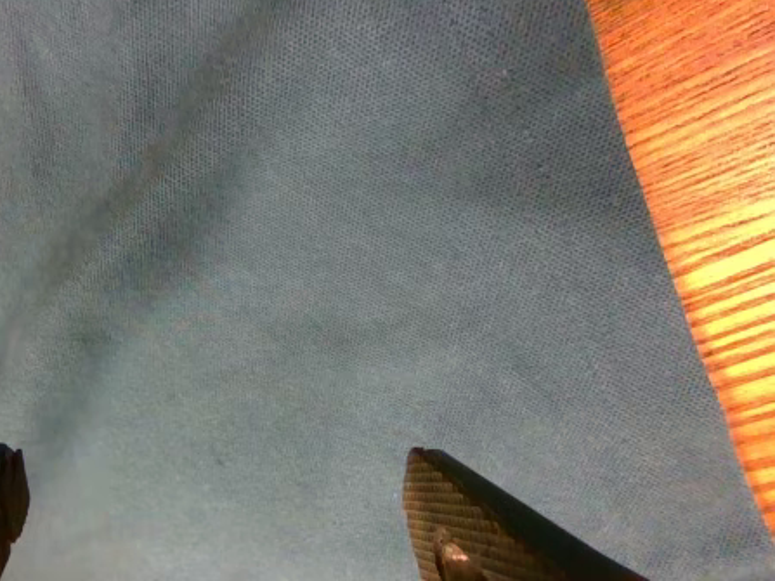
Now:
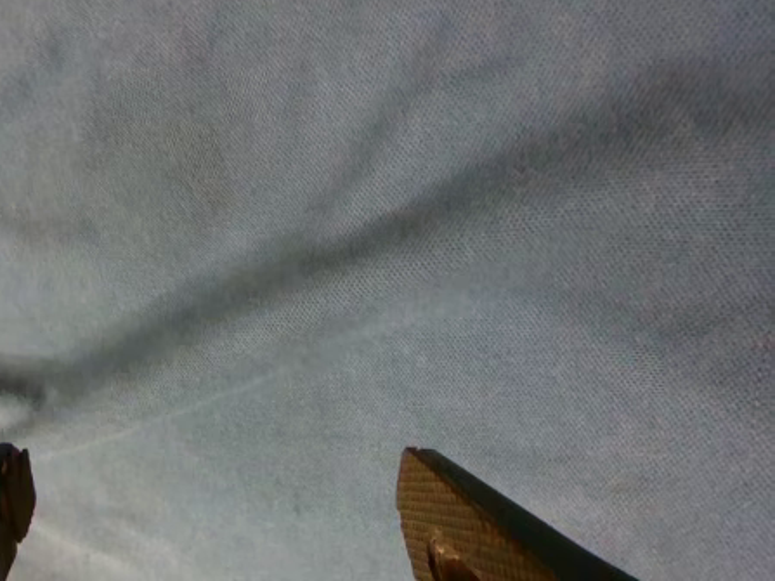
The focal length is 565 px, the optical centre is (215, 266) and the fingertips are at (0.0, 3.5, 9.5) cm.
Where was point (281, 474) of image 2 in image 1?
[191, 434]
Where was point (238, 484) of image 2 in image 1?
[162, 456]
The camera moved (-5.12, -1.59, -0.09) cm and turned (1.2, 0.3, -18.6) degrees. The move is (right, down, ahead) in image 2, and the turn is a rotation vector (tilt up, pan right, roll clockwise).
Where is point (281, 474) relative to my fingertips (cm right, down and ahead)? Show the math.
In image 1: (191, 434)
Lens distortion: small
Without the rotation = (191, 434) rotated by (-1.2, -0.3, 18.6) degrees = (133, 430)
Shift in x = 133 - 281 = -148 px
Pixels from centre = 133 - 215 = -82 px
Depth = (focal length × move right - pixels from centre × move ahead) / shift = (565 × (-5.12) - (-82) × (-0.09)) / (-148) = (-2892.8 - 7.38) / (-148) = -2900.18 / (-148) = 19.6 cm
Right of the camera = (x - centre x) × depth / focal length = (281 - 215) × 19.6 / 565 = 2.3 cm
Down from the camera = (y - centre y) × depth / focal length = (474 - 266) × 19.6 / 565 = 7.2 cm
From the fingertips = (right, down, depth) - fingertips = (2.3, 7.2, 19.6) - (0.0, 3.5, 9.5) = (2.3, 3.7, 10.1) cm
Between the fingers? no
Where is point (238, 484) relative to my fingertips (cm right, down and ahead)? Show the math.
In image 1: (162, 456)
Lens distortion: small
Without the rotation = (162, 456) rotated by (-1.2, -0.3, 18.6) degrees = (98, 442)
Shift in x = 98 - 238 = -140 px
Pixels from centre = 98 - 215 = -117 px
Depth = (focal length × move right - pixels from centre × move ahead) / shift = (565 × (-5.12) - (-117) × (-0.09)) / (-140) = (-2892.8 - 10.53) / (-140) = -2903.33 / (-140) = 20.7 cm
Right of the camera = (x - centre x) × depth / focal length = (238 - 215) × 20.7 / 565 = 0.8 cm
Down from the camera = (y - centre y) × depth / focal length = (484 - 266) × 20.7 / 565 = 8.0 cm
From the fingertips = (right, down, depth) - fingertips = (0.8, 8.0, 20.7) - (0.0, 3.5, 9.5) = (0.8, 4.5, 11.2) cm
Between the fingers? no
